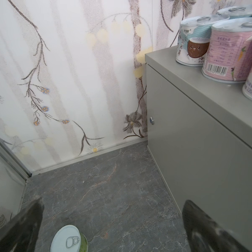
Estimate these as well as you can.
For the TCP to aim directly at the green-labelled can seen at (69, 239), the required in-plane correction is 10 centimeters left and 31 centimeters down.
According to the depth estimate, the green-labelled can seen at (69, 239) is 35 centimeters from the camera.
